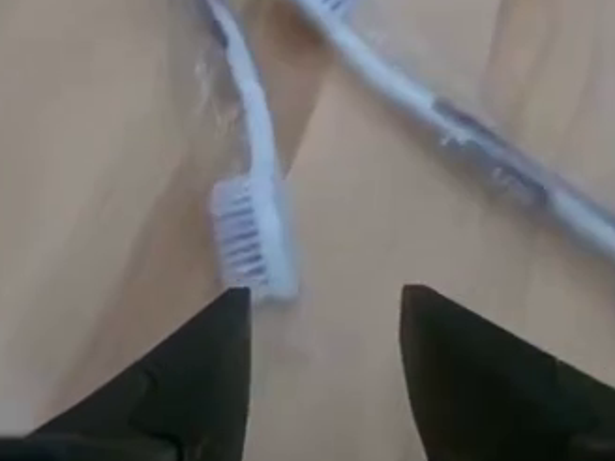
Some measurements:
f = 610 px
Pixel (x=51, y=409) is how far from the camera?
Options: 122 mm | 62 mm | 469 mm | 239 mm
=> 122 mm
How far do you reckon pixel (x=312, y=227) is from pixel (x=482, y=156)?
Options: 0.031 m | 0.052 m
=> 0.052 m
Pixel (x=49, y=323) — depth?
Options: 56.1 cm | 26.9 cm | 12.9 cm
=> 12.9 cm
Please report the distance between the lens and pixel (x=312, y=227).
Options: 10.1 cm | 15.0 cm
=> 15.0 cm
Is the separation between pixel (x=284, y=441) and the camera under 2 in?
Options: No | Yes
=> No
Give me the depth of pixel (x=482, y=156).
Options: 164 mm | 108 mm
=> 164 mm
